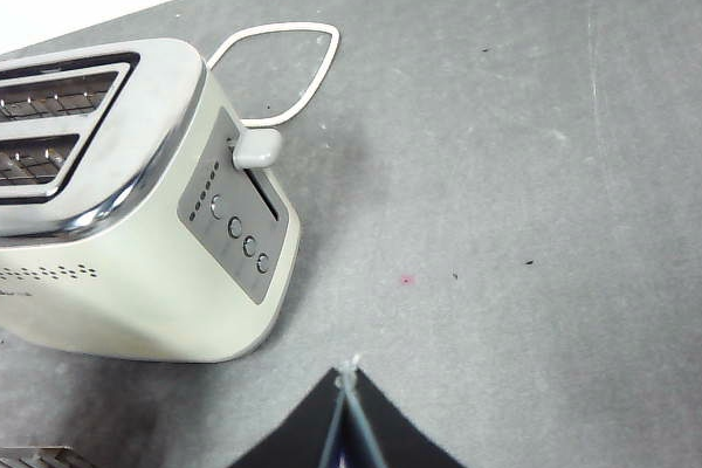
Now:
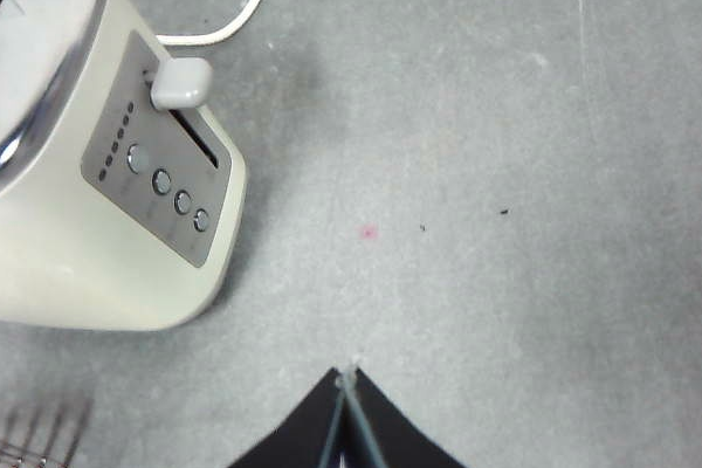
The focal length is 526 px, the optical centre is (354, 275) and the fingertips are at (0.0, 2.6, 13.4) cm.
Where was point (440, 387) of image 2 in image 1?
[472, 417]
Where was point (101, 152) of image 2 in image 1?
[192, 199]
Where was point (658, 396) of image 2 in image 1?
[676, 426]
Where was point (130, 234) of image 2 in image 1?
[207, 269]
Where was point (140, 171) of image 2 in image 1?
[220, 217]
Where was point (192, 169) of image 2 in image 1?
[258, 219]
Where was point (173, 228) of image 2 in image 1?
[241, 268]
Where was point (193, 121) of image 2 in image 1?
[261, 181]
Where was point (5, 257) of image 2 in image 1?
[107, 282]
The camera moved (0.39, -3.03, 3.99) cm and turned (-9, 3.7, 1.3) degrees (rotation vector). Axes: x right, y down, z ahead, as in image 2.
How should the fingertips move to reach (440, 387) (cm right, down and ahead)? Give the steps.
Same point in image 1: (472, 417)
Lens distortion: small
Corrected for the turn = (472, 417) rotated by (9, -3.7, -1.3) degrees = (436, 328)
Disparity in y = 328 − 387 = -59 px
Pixels from centre = 328 − 275 = 53 px
Depth = (focal length × move down − pixels from centre × move ahead) / disparity = (526 × (-3.03) − 53 × 3.99) / (-59) = (-1593.78 − 211.47) / (-59) = -1805.25 / (-59) = 30.6 cm
Right of the camera = (x − centre x) × depth / focal length = (440 − 354) × 30.6 / 526 = 5.0 cm
Down from the camera = (y − centre y) × depth / focal length = (387 − 275) × 30.6 / 526 = 6.5 cm
Offset = (right, down, depth) − fingertips = (5.0, 6.5, 30.6) − (0.0, 2.6, 13.4) = (5.0, 3.9, 17.2) cm
Between the fingers? no
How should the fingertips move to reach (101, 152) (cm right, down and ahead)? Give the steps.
Same point in image 1: (192, 199)
Lens distortion: small
Corrected for the turn = (192, 199) rotated by (9, -3.7, -1.3) degrees = (145, 114)
Disparity in x = 145 − 101 = 44 px
Pixels from centre = 145 − 354 = -209 px
Depth = (focal length × move right − pixels from centre × move ahead) / disparity = (526 × 0.39 − (-209) × 3.99) / 44 = (205.14 − (-833.91)) / 44 = 1039.05 / 44 = 23.6 cm
Right of the camera = (x − centre x) × depth / focal length = (101 − 354) × 23.6 / 526 = -11.4 cm
Down from the camera = (y − centre y) × depth / focal length = (152 − 275) × 23.6 / 526 = -5.5 cm
Offset = (right, down, depth) − fingertips = (-11.4, -5.5, 23.6) − (0.0, 2.6, 13.4) = (-11.4, -8.1, 10.2) cm
Between the fingers? no
